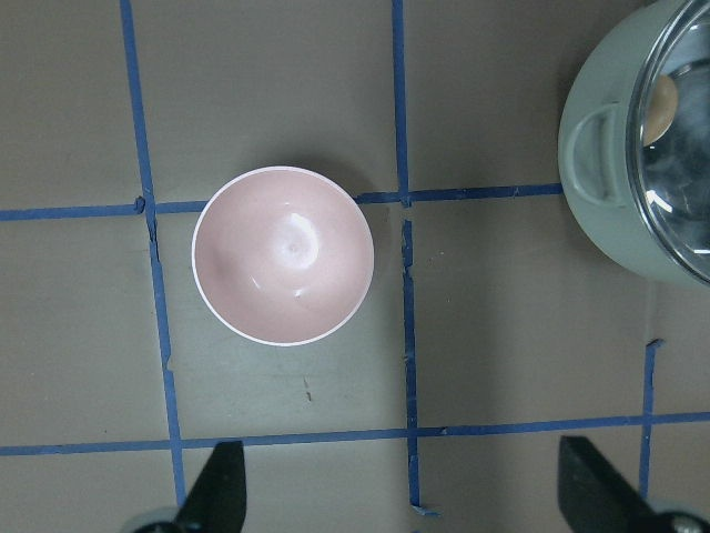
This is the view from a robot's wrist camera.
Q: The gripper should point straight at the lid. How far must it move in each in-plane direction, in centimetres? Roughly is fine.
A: The move is 26 cm right and 11 cm up.
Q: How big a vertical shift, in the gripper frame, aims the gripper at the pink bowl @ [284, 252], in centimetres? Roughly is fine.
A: That's 4 cm up, gripper frame.
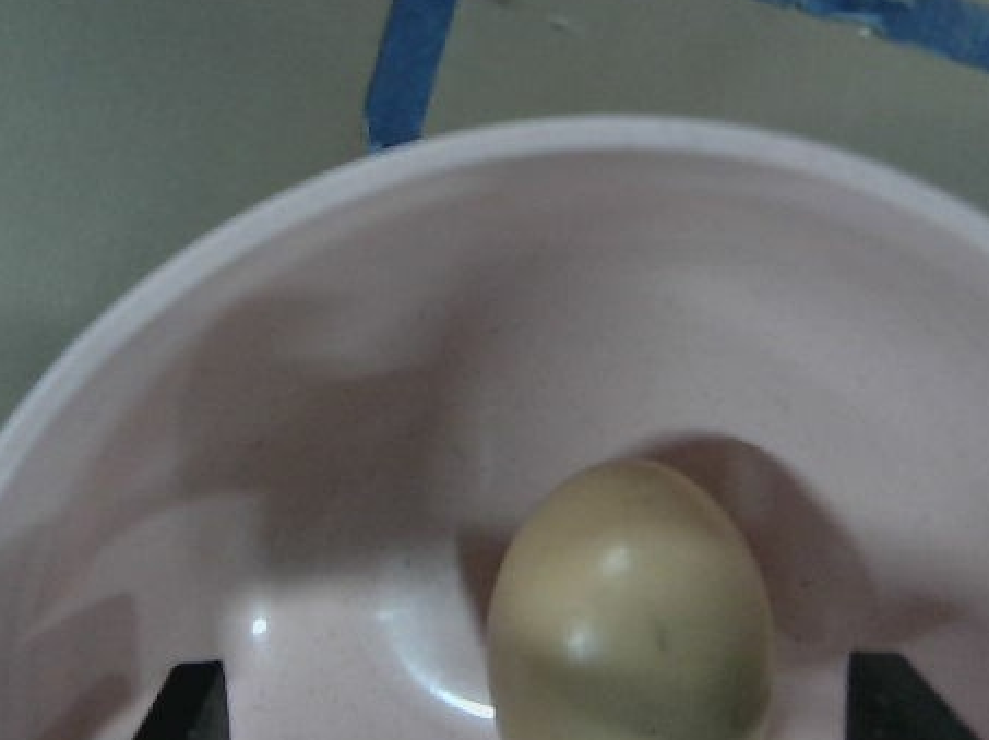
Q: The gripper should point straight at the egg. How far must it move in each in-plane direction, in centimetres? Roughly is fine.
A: The move is 1 cm right and 2 cm up.
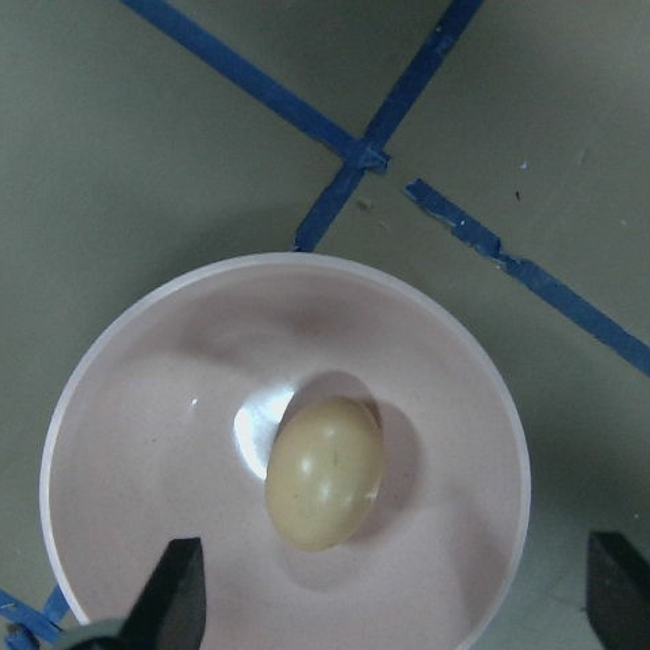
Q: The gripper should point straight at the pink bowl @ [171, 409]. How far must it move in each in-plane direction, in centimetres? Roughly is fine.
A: The move is 8 cm left and 2 cm up.
